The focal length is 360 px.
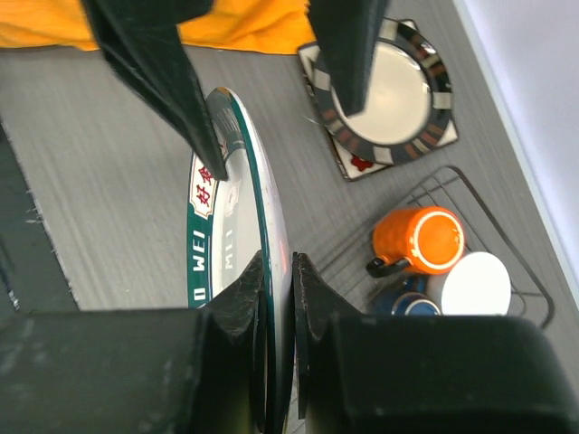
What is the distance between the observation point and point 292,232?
0.495m

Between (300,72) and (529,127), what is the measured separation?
405mm

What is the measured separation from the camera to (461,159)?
1.878ft

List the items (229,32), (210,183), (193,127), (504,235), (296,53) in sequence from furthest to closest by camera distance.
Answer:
(504,235), (296,53), (229,32), (210,183), (193,127)

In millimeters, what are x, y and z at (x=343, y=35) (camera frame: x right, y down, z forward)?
(27, -94, 184)

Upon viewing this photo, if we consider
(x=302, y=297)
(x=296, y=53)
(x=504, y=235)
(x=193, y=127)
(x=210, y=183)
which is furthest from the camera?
(x=504, y=235)

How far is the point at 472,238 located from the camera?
56.4cm

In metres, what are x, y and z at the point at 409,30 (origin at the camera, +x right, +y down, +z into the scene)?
(0.178, -0.280, 0.528)

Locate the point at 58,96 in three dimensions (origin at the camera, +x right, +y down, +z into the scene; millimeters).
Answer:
(-291, -151, 439)

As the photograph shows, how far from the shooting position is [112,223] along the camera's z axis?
0.442m

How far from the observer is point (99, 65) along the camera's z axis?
45.4 centimetres

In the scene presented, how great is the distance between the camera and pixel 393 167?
54.1 centimetres

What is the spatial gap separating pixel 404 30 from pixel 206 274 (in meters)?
0.480

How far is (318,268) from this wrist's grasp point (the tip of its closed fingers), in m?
0.357

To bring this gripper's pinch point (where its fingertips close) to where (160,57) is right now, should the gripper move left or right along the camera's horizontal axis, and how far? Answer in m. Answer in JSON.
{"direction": "left", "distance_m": 0.044}

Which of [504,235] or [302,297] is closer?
[302,297]

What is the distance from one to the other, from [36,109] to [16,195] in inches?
4.27

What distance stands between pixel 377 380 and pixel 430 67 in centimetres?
59.5

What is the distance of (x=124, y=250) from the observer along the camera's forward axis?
1.450 feet

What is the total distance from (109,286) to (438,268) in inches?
15.80

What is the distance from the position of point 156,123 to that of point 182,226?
5.53 inches

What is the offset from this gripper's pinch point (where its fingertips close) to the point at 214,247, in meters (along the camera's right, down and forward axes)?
(-0.050, 0.003, 0.096)

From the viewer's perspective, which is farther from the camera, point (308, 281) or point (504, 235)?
point (504, 235)

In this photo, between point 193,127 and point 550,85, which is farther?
point 550,85

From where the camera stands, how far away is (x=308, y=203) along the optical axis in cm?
50.4

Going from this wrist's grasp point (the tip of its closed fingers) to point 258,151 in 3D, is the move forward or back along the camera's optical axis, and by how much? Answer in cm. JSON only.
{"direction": "back", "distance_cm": 2.9}

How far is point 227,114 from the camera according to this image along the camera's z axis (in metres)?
0.171
